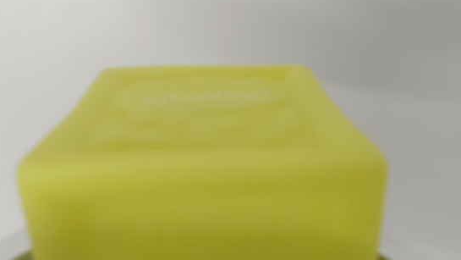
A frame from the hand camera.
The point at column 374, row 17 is 0.0 centimetres above the table.
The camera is 27.3 centimetres above the table.
